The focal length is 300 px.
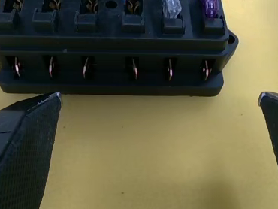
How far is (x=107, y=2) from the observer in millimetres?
113

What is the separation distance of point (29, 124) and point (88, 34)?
1.76 inches

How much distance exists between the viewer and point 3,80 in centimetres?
11.6

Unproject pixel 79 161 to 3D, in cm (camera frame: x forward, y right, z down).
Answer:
(11.0, -2.2, 2.1)

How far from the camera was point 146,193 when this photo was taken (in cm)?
10.6

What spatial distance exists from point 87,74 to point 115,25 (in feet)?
0.07

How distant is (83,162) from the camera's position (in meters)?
0.11

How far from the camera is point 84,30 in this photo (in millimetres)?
105

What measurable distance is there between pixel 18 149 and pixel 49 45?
0.172 ft

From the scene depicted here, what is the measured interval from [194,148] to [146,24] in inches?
1.98

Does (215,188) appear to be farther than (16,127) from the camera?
Yes

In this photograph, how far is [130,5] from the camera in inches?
4.49

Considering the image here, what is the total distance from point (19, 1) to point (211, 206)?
10.6cm

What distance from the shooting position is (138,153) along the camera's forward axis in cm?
11.3

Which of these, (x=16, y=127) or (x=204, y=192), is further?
(x=204, y=192)

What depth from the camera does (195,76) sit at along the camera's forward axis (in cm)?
12.0

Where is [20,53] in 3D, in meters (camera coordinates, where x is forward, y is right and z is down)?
(0.109, -0.045, -0.019)

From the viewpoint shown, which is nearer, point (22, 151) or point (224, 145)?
point (22, 151)

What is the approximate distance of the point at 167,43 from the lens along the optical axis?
0.352 ft

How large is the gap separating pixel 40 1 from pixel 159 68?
0.05m

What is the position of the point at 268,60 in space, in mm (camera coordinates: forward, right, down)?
(136, 60, -20)
